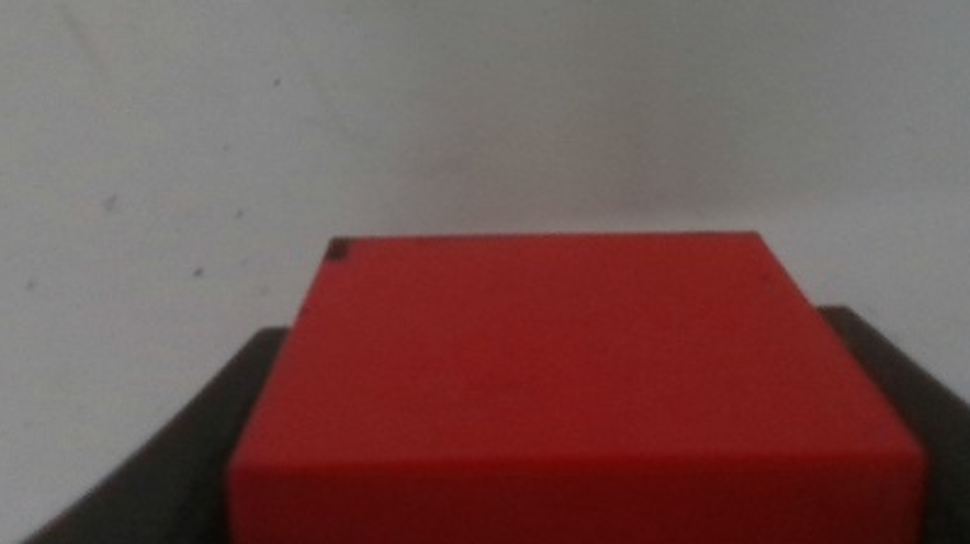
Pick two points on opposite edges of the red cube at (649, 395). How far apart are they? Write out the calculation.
True size ≈ 5.4 cm
Edges: (263, 395), (878, 395)
Apparent size = 878 − 263 = 615 px
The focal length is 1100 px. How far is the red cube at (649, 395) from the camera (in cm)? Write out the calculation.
Depth = focal length × true size / apparent size = 1100 × 5.4 / 615 = 9.7 cm
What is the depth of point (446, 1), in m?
0.159
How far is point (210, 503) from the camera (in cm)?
8.3
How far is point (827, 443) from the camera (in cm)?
9.3
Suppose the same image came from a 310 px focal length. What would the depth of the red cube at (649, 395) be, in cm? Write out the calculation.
Depth = focal length × true size / apparent size = 310 × 5.4 / 615 = 2.7 cm
